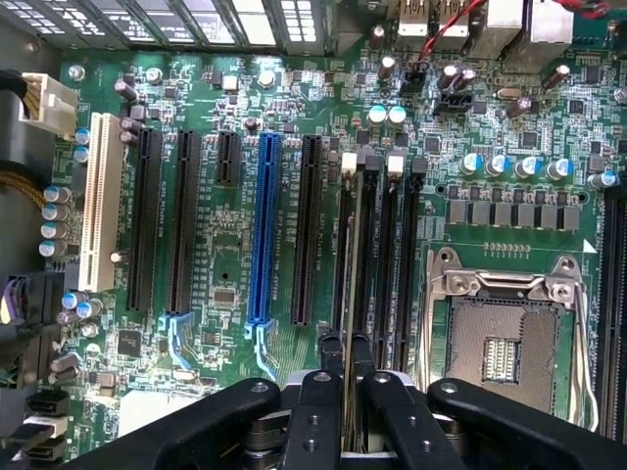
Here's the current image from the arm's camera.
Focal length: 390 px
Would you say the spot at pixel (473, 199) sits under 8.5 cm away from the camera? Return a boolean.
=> false
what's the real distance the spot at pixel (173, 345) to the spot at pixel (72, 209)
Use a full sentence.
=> The direct distance between the spot at pixel (173, 345) and the spot at pixel (72, 209) works out to 8.9 cm.
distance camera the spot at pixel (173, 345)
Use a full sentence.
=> From the lens, the spot at pixel (173, 345) is about 17.8 cm away.
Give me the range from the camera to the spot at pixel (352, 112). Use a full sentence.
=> From the viewpoint of this photo, the spot at pixel (352, 112) is 18.9 cm away.
